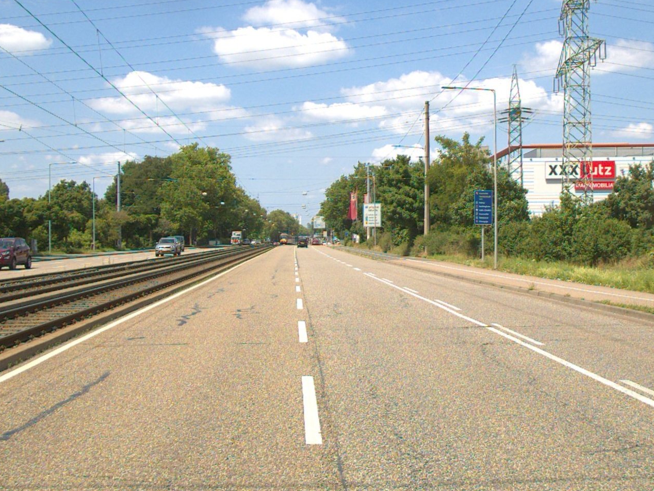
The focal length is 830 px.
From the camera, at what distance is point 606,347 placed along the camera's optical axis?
1172cm

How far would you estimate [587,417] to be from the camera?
7.15m

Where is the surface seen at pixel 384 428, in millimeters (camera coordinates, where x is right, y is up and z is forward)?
(473, -1437, 6858)

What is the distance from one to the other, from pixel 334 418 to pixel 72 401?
2.60m

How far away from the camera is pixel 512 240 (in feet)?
151

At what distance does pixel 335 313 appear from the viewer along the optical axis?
684 inches

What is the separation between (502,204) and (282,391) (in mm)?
42629

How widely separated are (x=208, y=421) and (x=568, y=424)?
10.1ft

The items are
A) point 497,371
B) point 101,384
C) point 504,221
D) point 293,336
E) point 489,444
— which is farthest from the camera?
point 504,221

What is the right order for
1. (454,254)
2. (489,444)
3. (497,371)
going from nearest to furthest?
(489,444)
(497,371)
(454,254)

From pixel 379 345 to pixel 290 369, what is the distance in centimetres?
255

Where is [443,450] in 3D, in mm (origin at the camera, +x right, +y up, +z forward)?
(860, -1444, 6122)

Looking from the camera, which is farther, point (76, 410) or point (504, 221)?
point (504, 221)

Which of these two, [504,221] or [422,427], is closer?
[422,427]

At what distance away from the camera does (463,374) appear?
31.1 ft

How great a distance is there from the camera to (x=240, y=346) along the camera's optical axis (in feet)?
39.2

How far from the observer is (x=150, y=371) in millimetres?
9839

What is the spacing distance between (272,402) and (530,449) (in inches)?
104

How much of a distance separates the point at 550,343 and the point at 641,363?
205 centimetres

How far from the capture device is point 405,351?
11.3 metres

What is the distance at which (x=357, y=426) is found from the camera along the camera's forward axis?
689 centimetres

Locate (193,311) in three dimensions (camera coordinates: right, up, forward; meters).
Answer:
(-2.81, -1.32, 17.79)

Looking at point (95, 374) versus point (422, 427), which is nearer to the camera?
point (422, 427)
